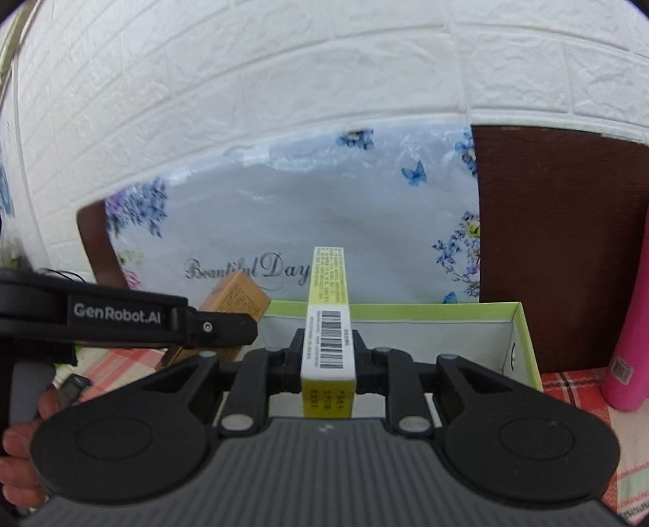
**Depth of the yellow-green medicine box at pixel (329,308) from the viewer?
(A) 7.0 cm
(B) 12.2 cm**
B

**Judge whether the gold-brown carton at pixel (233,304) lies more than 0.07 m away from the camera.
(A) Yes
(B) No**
A

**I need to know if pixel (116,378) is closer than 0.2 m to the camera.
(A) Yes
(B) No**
B

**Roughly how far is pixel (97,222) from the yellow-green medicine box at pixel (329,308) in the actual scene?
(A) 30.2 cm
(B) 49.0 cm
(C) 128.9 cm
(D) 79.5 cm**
B

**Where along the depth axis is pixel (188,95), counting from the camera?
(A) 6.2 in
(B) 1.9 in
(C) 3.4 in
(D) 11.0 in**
D

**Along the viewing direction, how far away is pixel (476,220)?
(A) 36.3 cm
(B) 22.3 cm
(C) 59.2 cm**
B

